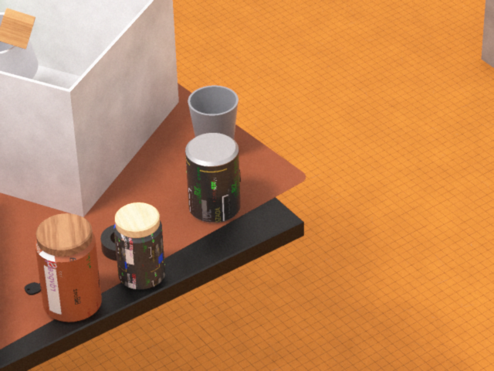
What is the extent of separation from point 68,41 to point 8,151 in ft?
1.003

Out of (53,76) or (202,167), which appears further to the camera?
(53,76)

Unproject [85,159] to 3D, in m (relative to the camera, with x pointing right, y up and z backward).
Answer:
(-0.226, 0.036, -2.448)

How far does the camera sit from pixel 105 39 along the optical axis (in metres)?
2.682

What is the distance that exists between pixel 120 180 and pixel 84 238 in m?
0.310

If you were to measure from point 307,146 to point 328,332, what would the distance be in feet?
1.803

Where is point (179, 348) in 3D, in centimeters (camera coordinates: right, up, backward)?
(-12.1, -29.2, -314.0)

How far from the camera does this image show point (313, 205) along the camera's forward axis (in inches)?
135.51

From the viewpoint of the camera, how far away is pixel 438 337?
3.146 metres

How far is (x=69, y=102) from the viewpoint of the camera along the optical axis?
7.755ft

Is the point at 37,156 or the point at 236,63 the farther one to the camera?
the point at 236,63

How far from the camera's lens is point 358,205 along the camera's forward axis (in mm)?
3437

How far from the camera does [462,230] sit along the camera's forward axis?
3372 millimetres

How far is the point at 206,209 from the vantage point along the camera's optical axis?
2.453 m

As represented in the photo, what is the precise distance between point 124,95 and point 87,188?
14.7 centimetres

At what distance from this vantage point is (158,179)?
255.2cm

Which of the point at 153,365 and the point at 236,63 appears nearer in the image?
the point at 153,365
